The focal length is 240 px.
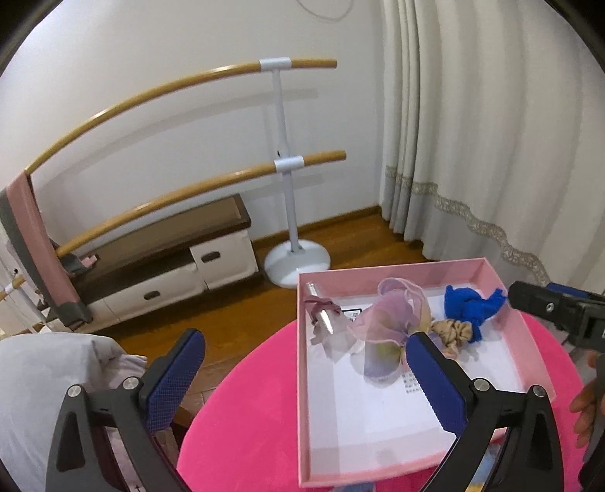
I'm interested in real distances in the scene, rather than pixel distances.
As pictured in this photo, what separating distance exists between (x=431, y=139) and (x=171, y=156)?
4.055 ft

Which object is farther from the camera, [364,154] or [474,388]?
[364,154]

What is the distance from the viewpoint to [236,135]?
3.485 ft

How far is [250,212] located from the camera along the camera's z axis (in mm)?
1304

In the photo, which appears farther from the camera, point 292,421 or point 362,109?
point 362,109

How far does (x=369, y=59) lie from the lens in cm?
105.0

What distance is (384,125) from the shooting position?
1.261 meters

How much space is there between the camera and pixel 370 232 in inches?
62.46

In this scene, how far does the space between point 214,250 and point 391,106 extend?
1.154 metres

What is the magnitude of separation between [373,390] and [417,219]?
1.187 meters

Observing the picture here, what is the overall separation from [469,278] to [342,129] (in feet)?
3.828

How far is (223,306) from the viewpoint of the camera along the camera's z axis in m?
1.211

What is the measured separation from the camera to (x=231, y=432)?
19.3 cm

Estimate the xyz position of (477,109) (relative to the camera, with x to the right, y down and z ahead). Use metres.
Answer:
(0.717, -0.584, 0.691)

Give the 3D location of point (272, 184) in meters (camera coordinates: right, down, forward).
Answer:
(-0.158, -0.324, 1.255)

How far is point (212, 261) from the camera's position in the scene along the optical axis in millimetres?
1029

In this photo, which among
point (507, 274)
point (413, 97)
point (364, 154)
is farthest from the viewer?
point (364, 154)

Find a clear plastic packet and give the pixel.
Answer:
(323,322)
